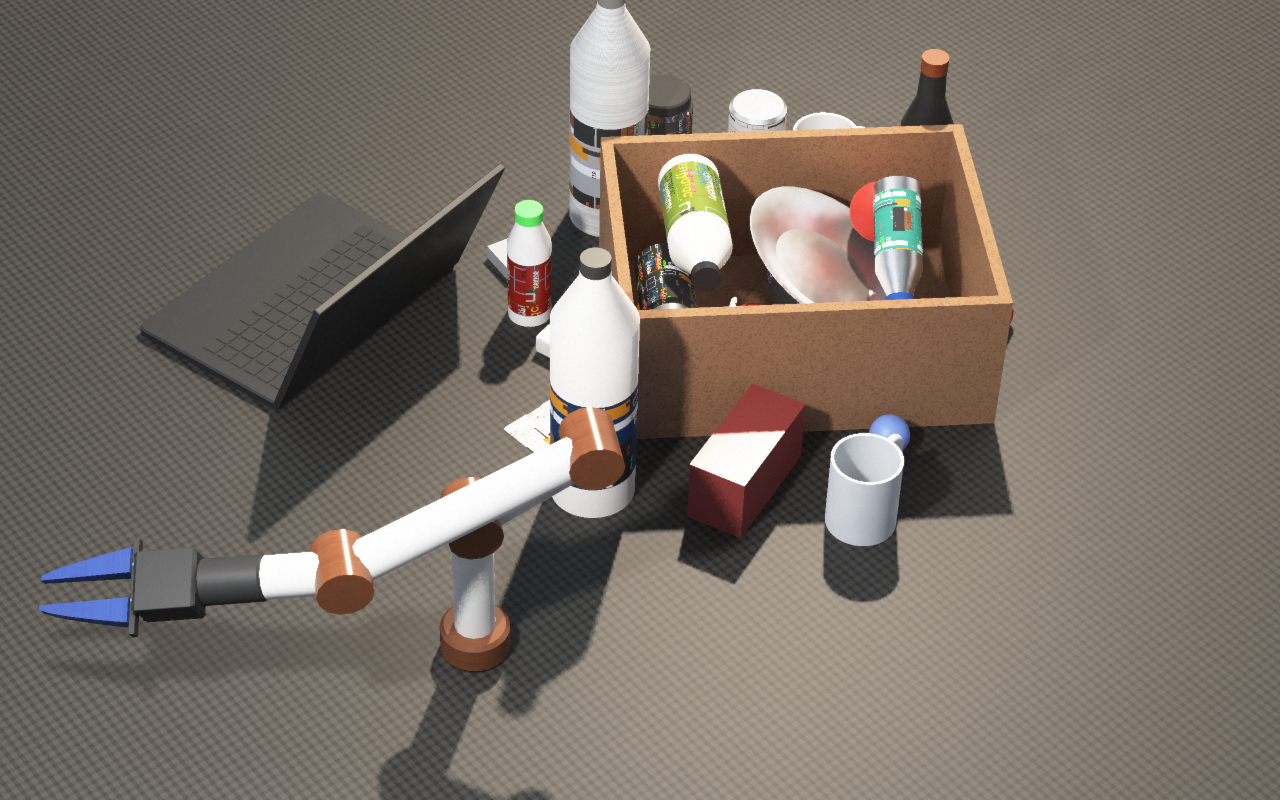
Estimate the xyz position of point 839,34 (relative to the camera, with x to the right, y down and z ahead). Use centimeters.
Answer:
(25.1, -45.9, 336.3)

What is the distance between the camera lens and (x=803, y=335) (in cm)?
274.2

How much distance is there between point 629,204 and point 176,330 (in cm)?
51.6

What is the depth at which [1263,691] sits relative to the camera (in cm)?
258.7

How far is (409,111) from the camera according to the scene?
127.07 inches

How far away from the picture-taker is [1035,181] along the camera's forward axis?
3156mm

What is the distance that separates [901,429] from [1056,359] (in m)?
0.24

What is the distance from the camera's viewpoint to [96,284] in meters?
2.98

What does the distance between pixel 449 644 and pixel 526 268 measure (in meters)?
0.50

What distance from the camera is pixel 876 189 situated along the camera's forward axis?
285.6 centimetres

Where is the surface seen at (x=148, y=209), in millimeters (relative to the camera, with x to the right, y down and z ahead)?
(-566, -219, 3082)

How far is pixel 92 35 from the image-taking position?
3.33m

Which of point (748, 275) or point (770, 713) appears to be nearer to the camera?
point (770, 713)

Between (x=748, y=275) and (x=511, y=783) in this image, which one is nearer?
(x=511, y=783)

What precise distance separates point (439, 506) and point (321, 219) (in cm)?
74.2

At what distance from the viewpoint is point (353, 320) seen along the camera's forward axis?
2.82m

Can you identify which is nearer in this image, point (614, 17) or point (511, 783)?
point (511, 783)

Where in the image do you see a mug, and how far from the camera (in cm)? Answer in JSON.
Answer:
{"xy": [864, 488], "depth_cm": 266.0}
